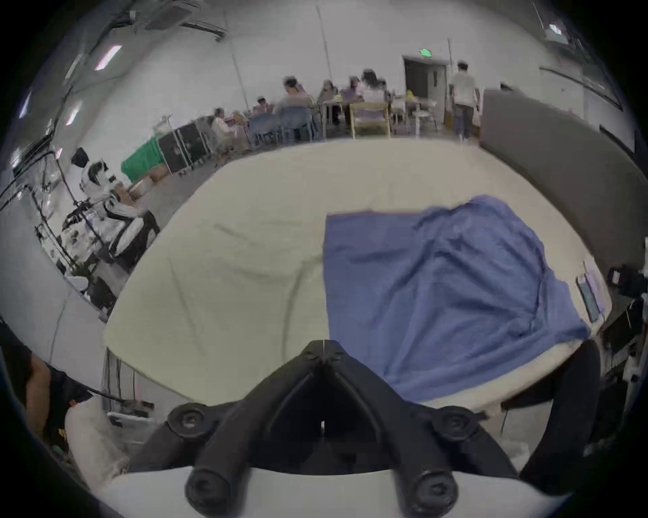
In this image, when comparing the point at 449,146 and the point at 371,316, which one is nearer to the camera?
the point at 371,316

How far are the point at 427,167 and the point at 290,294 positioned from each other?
787 millimetres

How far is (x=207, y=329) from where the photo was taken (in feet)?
1.132

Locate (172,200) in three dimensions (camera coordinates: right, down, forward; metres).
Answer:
(-2.828, -1.106, 2.745)

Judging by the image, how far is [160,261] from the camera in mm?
549

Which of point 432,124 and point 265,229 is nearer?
point 265,229

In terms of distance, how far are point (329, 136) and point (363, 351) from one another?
13.084 feet

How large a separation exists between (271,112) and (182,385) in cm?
337.6

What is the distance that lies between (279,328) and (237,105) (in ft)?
22.053

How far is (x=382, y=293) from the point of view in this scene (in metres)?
0.340

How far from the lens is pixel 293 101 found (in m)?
2.125

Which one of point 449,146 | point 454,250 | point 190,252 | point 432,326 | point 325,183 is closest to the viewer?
point 432,326

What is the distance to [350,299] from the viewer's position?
34.7 cm

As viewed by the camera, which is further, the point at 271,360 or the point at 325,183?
the point at 325,183

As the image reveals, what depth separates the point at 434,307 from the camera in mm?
297

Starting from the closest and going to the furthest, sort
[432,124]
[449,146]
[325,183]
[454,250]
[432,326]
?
[432,326] < [454,250] < [325,183] < [449,146] < [432,124]

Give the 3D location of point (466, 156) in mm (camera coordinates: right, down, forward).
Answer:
(821, -598, 803)

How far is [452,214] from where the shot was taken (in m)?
0.465

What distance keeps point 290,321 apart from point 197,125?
396.2cm

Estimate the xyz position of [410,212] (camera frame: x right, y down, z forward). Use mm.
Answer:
(245, -135, 500)

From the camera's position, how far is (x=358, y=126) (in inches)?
91.28

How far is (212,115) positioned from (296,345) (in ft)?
12.507

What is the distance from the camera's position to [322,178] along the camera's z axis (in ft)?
2.376
